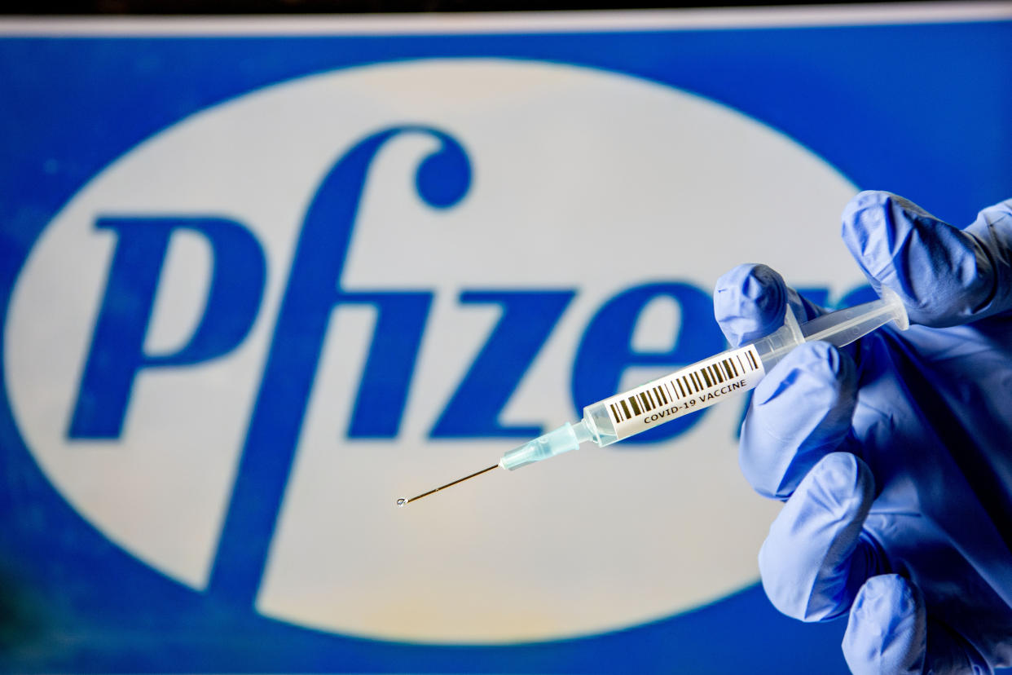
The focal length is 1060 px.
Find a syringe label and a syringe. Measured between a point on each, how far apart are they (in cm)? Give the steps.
Syringe label: pixel (684, 390), depth: about 24.5 cm
Syringe: pixel (697, 385), depth: about 24.4 cm
Difference in the image plane: about 0.3 cm
Depth difference = 24.5 - 24.4 = 0.1 cm
Distance = sqrt(difference in the image plane^2 + depth difference^2) = sqrt(0.3^2 + 0.1^2) = 0.3 cm
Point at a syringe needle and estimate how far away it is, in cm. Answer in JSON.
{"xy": [444, 486], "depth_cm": 25.5}
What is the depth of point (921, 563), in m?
0.257
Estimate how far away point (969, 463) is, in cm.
26.4
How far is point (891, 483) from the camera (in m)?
0.256
